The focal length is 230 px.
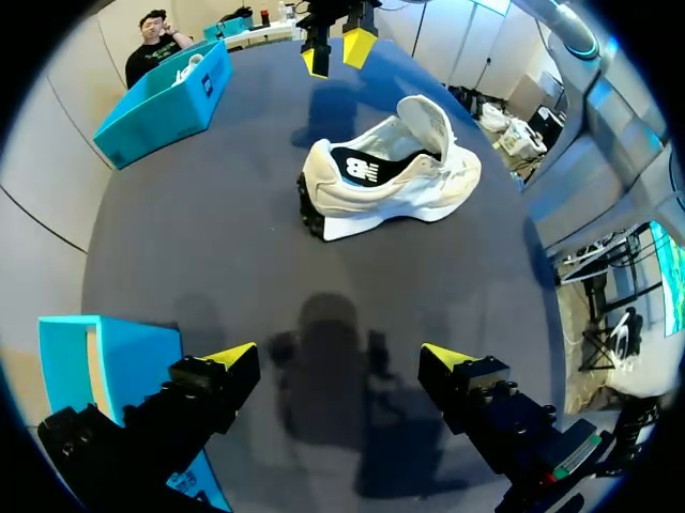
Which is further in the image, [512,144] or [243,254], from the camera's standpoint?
[512,144]

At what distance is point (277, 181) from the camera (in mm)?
323

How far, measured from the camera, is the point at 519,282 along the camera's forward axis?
28.8 cm

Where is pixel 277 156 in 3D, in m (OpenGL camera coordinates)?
(-0.105, 0.177, -0.341)

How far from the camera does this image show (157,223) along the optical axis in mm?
292

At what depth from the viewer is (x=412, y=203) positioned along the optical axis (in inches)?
10.41

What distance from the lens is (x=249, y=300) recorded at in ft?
0.865

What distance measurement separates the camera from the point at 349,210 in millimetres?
246

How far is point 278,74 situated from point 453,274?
65.9 cm

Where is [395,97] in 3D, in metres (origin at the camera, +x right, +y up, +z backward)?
(0.131, 0.393, -0.426)

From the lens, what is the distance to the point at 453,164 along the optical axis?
0.793 feet

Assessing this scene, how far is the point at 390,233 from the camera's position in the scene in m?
0.303

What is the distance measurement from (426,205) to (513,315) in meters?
0.222

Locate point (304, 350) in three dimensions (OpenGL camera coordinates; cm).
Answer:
(-4.2, -10.3, -24.9)

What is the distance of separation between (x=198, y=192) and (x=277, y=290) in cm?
22.4

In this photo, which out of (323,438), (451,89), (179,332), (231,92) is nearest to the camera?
(323,438)

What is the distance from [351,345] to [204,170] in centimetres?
37.4

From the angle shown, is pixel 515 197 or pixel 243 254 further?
pixel 515 197

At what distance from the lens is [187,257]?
277mm

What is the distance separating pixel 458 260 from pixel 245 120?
0.479 meters

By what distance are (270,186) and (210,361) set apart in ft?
0.981

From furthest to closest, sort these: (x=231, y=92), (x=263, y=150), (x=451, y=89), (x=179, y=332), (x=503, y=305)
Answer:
1. (x=451, y=89)
2. (x=231, y=92)
3. (x=263, y=150)
4. (x=503, y=305)
5. (x=179, y=332)

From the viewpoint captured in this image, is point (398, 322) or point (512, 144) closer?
point (398, 322)
